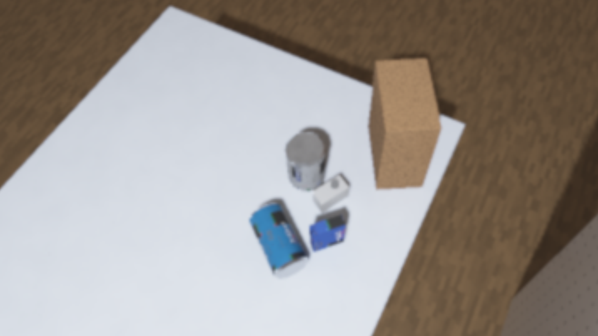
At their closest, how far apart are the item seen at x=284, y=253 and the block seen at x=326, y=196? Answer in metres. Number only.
0.063
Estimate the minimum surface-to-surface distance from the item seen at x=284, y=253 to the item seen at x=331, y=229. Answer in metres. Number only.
0.019
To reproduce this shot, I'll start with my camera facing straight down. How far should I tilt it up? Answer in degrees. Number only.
29
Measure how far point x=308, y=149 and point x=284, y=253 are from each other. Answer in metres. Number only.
0.189
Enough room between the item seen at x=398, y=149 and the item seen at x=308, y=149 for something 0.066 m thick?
yes
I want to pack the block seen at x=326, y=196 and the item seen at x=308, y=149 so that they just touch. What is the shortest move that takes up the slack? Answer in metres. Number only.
0.015
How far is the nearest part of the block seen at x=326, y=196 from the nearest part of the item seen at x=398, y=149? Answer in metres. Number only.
0.056
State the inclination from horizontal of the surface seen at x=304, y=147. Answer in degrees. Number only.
0
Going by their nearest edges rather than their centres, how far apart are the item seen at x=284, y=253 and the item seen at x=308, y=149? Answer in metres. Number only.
0.057
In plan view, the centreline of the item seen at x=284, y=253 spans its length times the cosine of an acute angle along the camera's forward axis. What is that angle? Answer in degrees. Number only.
21
